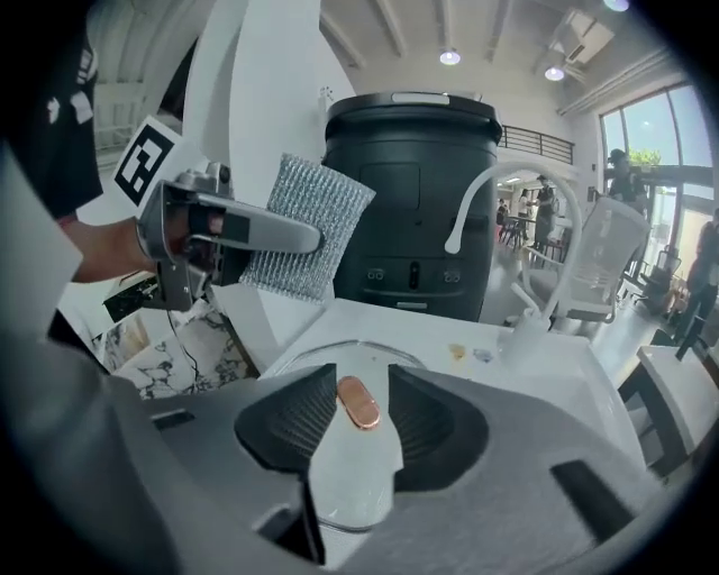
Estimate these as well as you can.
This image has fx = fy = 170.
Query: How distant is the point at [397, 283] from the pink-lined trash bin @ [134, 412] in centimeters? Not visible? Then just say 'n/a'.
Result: n/a
Query: Point to a black bin. Not visible? Then just say 'n/a'.
Result: [410, 192]
Query: how far away is the point at [327, 334] from the camera in this shot
Measure in centimeters.
Result: 36.2 cm
